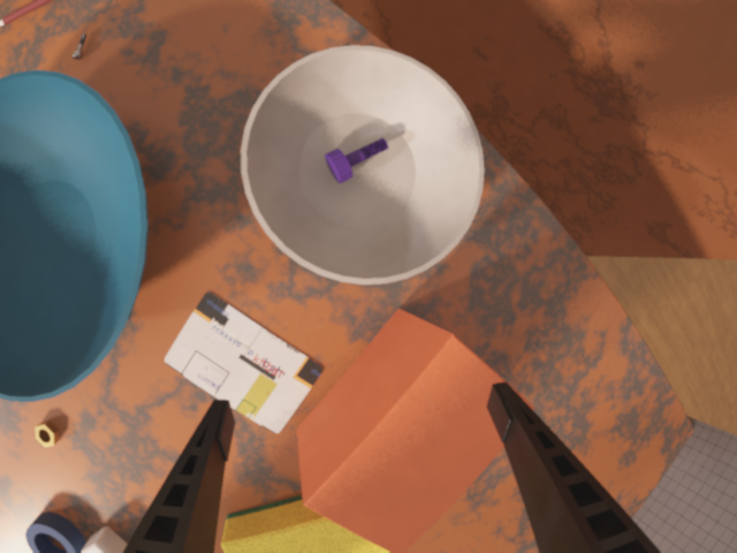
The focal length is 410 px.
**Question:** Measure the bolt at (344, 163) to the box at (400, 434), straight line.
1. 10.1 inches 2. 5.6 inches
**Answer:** 2

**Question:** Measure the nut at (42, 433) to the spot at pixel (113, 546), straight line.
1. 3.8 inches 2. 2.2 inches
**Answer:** 1

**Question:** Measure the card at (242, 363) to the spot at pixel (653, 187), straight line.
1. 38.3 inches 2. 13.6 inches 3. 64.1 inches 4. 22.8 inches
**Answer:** 4

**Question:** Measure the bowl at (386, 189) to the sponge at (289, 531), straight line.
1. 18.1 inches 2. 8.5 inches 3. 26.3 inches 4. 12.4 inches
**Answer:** 2

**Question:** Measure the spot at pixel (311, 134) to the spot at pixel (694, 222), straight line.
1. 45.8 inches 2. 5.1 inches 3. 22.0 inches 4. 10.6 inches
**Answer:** 3

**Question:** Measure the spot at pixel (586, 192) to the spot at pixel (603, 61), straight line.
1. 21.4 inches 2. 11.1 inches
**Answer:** 2

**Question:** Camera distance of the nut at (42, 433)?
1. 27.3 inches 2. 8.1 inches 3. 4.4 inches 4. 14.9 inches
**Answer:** 2

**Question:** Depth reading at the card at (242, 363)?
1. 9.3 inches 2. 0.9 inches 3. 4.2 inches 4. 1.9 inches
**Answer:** 1

